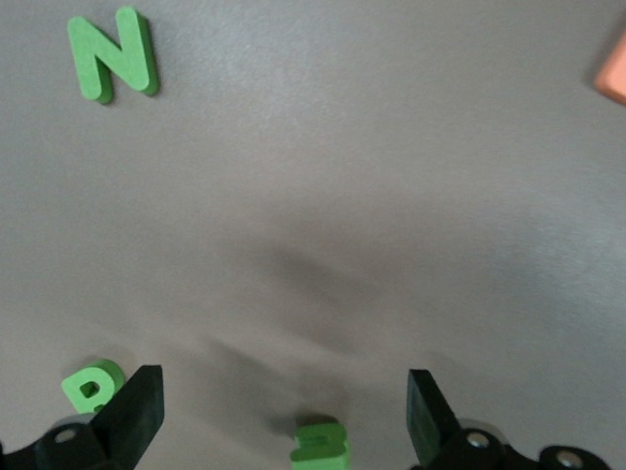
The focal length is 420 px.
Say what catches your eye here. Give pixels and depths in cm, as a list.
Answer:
- small green letter (319, 449): 17.6 cm

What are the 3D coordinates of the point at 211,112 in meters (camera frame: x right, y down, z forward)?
(-0.042, -0.051, 0.170)

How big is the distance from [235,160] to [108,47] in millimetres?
65

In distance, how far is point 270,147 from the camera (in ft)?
0.56

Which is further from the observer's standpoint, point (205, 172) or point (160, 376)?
point (205, 172)

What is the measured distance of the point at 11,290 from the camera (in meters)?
0.19

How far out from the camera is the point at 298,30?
16.2cm

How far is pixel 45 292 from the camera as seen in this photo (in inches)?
7.53

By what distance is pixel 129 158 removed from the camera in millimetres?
177

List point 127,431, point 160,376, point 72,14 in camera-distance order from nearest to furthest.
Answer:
point 127,431 < point 160,376 < point 72,14

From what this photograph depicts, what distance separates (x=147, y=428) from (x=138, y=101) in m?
0.13

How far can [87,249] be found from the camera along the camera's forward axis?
186 millimetres

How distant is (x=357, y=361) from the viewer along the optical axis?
0.606 feet

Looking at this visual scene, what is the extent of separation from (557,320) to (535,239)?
0.04m

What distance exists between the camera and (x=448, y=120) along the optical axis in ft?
0.54

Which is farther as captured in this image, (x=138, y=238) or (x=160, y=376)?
(x=138, y=238)

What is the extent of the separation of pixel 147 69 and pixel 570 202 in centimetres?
17.6

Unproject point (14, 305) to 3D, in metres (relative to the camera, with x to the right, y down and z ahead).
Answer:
(-0.141, 0.033, 0.194)
